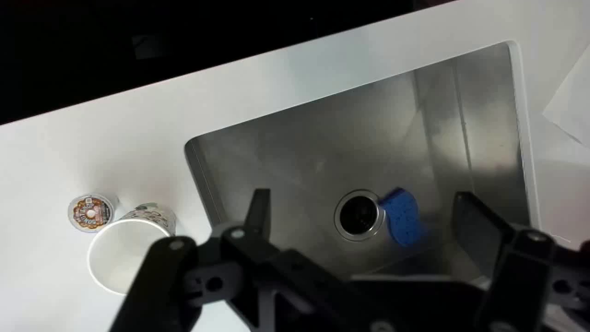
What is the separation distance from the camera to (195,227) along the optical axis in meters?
0.459

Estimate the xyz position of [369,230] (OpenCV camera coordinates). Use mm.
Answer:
(114, 99, 534)

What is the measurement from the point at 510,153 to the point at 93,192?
0.611 m

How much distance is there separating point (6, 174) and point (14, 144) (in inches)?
1.53

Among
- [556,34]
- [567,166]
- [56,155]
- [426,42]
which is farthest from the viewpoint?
[567,166]

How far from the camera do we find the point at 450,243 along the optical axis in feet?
1.852

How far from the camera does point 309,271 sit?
0.089 meters

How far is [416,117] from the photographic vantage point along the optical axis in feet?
1.688

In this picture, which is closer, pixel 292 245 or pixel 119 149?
pixel 119 149

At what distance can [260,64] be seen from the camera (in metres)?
0.431

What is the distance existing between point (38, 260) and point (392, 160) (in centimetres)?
50.2

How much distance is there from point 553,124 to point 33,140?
0.743m

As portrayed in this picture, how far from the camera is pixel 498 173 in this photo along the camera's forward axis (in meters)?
0.548

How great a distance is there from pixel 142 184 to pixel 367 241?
34.0 centimetres

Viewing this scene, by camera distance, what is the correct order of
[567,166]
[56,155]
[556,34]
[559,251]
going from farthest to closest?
[567,166] > [556,34] > [56,155] > [559,251]

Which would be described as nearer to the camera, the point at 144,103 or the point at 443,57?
the point at 144,103

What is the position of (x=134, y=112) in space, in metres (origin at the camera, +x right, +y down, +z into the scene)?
(-0.200, -0.067, 0.415)

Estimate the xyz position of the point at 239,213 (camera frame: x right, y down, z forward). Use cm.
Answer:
(-8.2, 6.5, 48.4)

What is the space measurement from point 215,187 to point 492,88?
441 mm

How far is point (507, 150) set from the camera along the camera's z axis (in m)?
0.539

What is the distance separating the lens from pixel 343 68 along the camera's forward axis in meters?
0.453

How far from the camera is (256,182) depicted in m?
0.482

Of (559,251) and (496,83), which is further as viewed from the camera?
(496,83)
